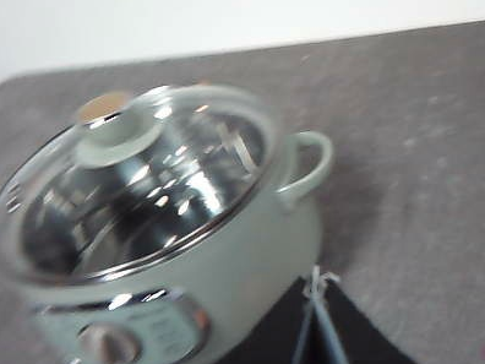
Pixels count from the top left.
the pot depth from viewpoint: 0.534 m
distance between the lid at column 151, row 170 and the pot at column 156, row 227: 0.056 m
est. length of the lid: 0.219 m
